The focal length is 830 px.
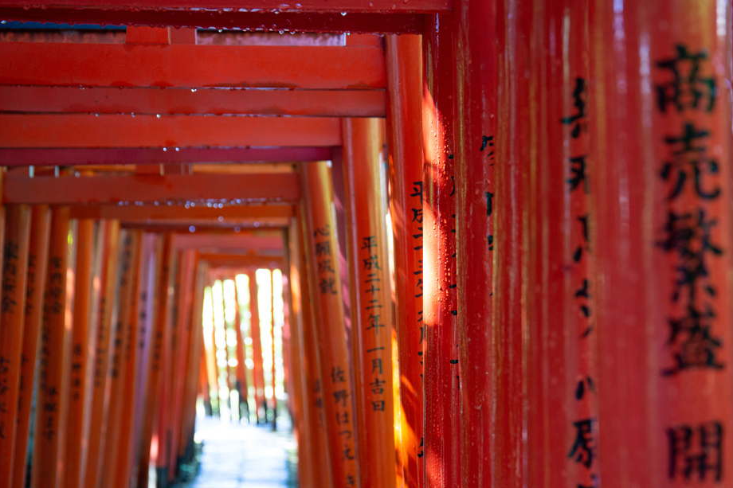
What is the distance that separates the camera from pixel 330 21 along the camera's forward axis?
9.83 ft

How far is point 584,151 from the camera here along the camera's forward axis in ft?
5.63

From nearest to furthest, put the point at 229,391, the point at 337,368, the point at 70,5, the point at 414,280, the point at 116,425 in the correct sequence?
the point at 70,5, the point at 414,280, the point at 337,368, the point at 116,425, the point at 229,391

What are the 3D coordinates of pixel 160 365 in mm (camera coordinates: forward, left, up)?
(12814, 3160, -1871)

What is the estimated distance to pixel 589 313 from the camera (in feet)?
5.60

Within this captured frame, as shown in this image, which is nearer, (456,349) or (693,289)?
(693,289)

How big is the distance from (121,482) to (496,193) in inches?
411

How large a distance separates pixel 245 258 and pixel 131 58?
506 inches

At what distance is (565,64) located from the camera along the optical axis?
1763 millimetres

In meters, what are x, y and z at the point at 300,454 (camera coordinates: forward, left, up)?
(11.34, 0.90, -2.88)

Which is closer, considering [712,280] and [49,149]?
[712,280]

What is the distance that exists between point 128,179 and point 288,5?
5347 millimetres

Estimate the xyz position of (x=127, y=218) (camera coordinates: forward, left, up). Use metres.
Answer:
(9.30, 2.65, 0.28)

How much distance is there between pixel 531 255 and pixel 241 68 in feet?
9.81

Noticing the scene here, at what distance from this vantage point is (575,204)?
173 cm

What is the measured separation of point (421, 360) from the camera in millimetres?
3718

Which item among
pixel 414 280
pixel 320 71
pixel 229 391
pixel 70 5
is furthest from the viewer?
pixel 229 391

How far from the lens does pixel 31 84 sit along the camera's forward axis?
458 centimetres

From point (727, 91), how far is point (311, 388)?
6.78 m

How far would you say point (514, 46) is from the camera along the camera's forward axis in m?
1.97

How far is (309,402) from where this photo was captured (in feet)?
27.2

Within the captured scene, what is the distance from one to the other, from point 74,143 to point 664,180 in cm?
489

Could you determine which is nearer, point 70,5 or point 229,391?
point 70,5
